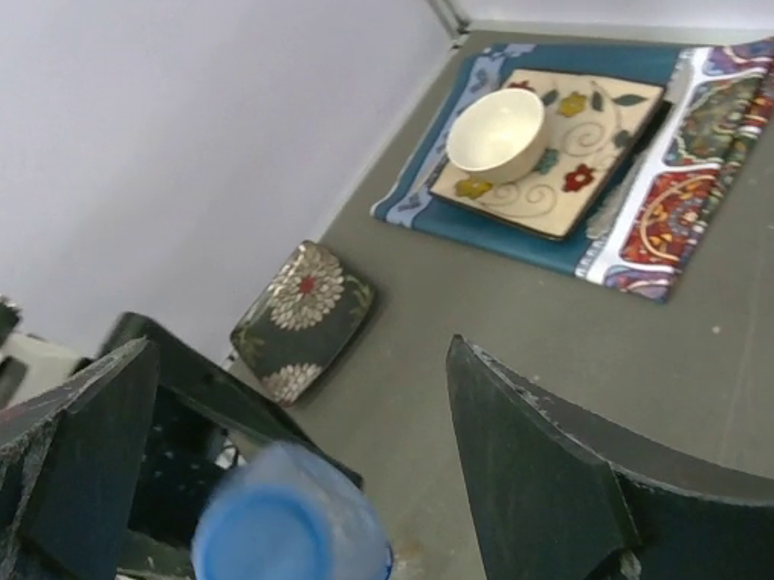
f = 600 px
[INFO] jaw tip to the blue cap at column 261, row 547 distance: 4.6 cm
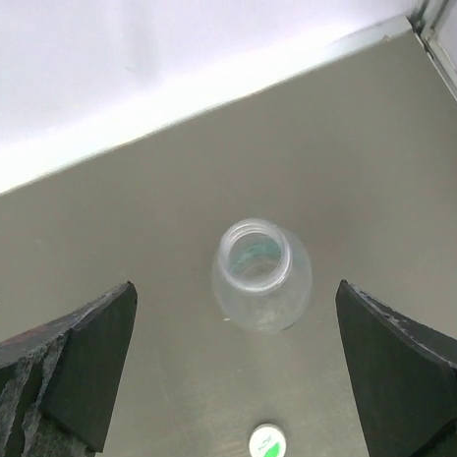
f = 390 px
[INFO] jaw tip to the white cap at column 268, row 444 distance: 25.7 cm
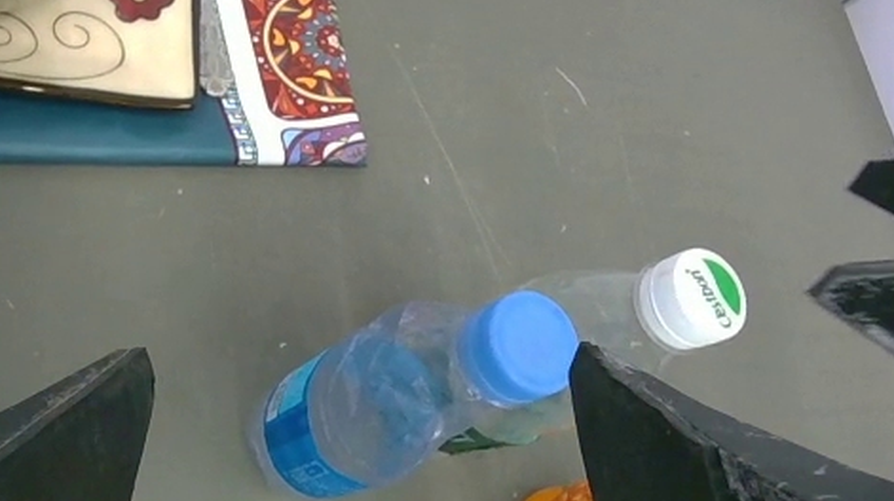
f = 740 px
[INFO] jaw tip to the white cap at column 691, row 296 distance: 14.1 cm
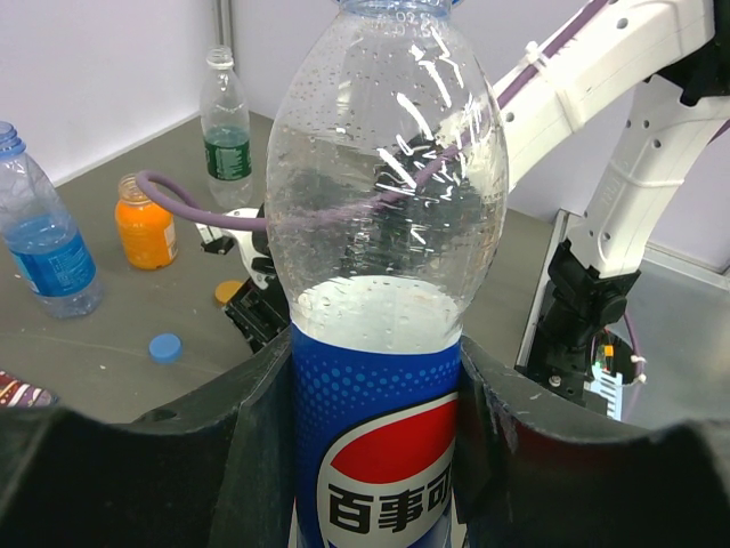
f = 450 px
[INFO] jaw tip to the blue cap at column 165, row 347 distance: 41.0 cm
